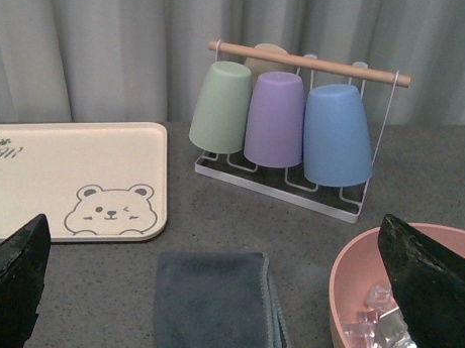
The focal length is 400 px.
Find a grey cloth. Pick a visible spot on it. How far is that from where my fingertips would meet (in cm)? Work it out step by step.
Where the fingertips would meet: pixel (204, 225), depth: about 10.0 cm
Grey cloth: pixel (218, 319), depth: about 37.9 cm
Ahead = object depth - fingertip depth = 37.9 - 10.0 = 27.9 cm
Right of the fingertips: about 3.5 cm
Down from the fingertips: about 15.2 cm
Total distance = sqrt(ahead^2 + right^2 + down^2) = sqrt(27.9^2 + 3.5^2 + 15.2^2) = 32.0 cm
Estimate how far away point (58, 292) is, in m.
0.418
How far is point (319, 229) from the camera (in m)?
0.492
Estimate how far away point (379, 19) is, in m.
0.678
